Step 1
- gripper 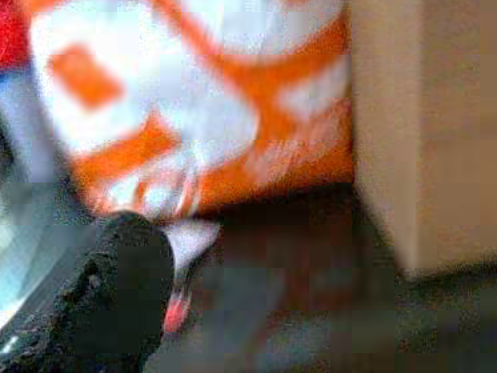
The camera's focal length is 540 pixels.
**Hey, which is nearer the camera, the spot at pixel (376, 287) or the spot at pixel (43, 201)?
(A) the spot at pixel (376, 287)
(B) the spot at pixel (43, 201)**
A

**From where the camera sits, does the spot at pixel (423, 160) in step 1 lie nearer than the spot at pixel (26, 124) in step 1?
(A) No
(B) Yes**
B

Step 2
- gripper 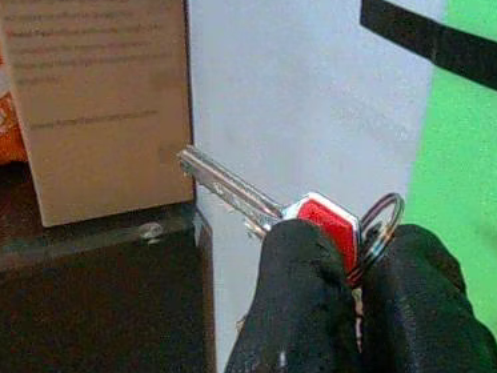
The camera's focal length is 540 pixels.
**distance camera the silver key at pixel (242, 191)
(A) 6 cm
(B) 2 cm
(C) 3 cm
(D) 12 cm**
D

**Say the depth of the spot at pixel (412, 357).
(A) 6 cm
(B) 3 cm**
A

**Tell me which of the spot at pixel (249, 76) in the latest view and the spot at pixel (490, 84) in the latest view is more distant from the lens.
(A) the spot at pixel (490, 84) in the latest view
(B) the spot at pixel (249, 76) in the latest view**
B

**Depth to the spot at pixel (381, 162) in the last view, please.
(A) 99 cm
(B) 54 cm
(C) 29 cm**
C

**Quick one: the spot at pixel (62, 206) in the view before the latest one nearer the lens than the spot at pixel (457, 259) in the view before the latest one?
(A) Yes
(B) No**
B

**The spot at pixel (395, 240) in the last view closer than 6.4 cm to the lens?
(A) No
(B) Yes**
A

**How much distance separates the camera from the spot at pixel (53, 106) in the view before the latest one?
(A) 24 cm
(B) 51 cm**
B

